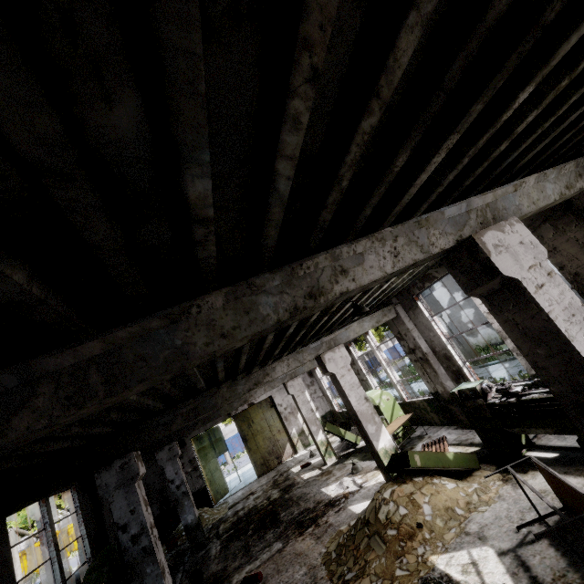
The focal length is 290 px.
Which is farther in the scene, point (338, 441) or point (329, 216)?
point (338, 441)

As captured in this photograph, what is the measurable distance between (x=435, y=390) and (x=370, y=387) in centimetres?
425

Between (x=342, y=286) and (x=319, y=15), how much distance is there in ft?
6.48

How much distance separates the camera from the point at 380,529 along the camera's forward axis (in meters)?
5.76

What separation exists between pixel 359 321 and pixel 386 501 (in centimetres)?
465

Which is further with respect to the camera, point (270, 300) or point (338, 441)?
point (338, 441)

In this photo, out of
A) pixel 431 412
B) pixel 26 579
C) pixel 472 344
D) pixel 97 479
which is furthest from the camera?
pixel 26 579

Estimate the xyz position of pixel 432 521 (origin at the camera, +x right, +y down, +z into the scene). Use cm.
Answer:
(263, 429, 545)

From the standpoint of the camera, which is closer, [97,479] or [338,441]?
[97,479]

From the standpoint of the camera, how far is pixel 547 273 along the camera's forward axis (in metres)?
3.22

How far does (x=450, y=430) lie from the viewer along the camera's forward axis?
9.48 metres

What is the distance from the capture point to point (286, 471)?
51.4 feet

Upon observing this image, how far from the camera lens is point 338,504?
8.59m

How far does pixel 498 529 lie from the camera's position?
4707 millimetres

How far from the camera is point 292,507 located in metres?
10.2

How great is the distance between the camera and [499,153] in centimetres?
339

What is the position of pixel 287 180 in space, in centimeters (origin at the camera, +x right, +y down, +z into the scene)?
(-3, -70, 182)

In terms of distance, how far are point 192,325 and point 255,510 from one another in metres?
13.1

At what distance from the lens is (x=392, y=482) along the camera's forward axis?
21.4 ft

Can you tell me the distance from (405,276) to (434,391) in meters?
4.73

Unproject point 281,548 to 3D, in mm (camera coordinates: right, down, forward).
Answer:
(-282, 6893, 7836)

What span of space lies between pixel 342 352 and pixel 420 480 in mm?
3556

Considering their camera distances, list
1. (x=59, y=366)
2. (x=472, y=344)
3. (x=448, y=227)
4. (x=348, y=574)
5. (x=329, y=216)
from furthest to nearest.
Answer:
(x=472, y=344) → (x=348, y=574) → (x=448, y=227) → (x=329, y=216) → (x=59, y=366)
